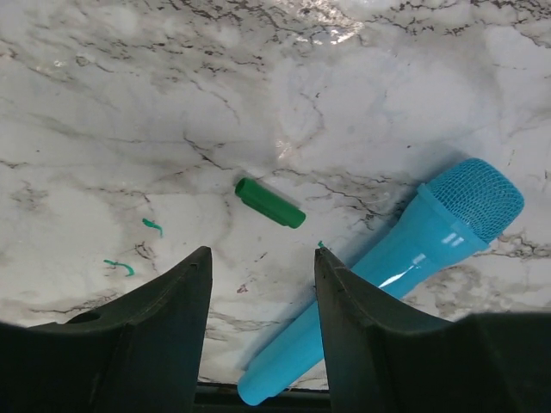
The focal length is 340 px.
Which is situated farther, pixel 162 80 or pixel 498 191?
pixel 498 191

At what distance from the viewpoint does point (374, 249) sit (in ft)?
0.69

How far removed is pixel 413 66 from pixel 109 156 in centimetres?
15.5

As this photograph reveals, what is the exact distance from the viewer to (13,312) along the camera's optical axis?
0.657ft

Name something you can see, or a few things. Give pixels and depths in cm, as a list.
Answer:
- small green cap [269, 202]: 18.4 cm

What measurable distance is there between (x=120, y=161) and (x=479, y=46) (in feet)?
0.61

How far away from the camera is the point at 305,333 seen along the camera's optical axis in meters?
0.23

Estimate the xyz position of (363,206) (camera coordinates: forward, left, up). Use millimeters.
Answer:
(209, -53, 2)

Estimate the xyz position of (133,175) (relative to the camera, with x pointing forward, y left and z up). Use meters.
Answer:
(0.168, 0.073, 0.017)

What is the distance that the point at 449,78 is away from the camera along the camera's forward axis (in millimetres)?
174

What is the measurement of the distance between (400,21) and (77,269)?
0.700 ft

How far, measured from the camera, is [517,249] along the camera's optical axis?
0.27 meters

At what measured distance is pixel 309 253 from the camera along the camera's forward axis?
0.22 meters

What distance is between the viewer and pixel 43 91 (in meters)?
0.14

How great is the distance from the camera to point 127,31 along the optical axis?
13.5cm

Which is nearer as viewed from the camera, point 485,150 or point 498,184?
point 498,184

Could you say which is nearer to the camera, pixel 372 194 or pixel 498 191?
pixel 498 191

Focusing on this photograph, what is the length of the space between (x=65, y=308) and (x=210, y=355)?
109 millimetres
